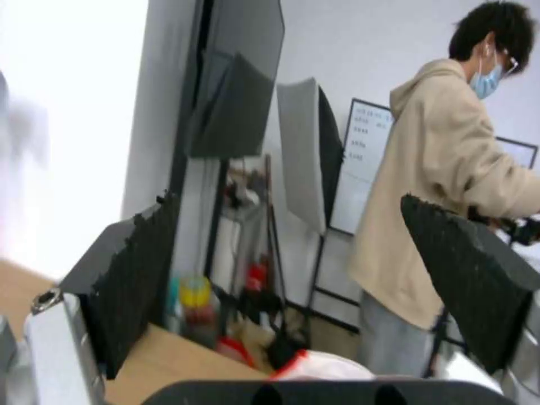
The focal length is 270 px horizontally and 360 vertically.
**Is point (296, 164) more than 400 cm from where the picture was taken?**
nope

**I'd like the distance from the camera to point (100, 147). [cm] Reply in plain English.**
Close to 75.1 cm.

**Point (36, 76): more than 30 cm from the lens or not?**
yep

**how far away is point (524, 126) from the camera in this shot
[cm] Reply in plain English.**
The camera is 231.6 cm from point (524, 126).

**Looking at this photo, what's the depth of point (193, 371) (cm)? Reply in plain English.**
About 68.7 cm.

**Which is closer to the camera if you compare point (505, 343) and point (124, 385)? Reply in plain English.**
Pretty sure it's point (505, 343).

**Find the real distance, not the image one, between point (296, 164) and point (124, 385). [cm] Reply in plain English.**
Somewhere around 135.5 cm.

